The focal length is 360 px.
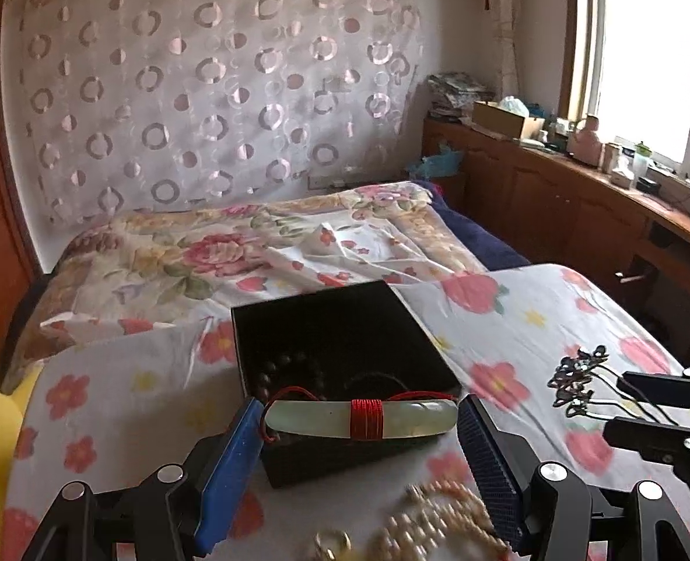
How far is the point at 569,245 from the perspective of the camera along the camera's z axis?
1.31 meters

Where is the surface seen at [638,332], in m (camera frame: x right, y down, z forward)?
(0.357, 0.055, 0.327)

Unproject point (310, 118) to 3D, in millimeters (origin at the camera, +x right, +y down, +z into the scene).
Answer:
(-202, -911, 1864)

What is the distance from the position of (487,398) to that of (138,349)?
0.32 metres

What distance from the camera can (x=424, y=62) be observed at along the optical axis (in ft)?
6.16

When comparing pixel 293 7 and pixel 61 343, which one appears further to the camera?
pixel 293 7

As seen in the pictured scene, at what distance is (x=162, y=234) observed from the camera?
1091mm

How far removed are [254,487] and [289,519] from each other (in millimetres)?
32

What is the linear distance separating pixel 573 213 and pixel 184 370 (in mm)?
1507

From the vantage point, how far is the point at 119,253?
949 millimetres

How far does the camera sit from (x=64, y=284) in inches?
31.44

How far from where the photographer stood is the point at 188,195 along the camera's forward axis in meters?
1.83

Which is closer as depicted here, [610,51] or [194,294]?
[194,294]

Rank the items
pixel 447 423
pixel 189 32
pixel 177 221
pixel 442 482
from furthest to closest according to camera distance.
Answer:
pixel 189 32 > pixel 177 221 > pixel 442 482 > pixel 447 423

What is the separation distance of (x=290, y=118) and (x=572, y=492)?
2.04 metres

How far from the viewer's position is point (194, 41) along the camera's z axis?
1409 millimetres

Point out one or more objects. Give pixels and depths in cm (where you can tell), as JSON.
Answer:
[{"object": "gold ring", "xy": [331, 547]}, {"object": "open black box", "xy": [305, 316], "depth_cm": 28.6}, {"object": "cluttered wooden counter", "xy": [626, 188], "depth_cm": 108.7}]

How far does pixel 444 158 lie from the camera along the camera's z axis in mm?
1785
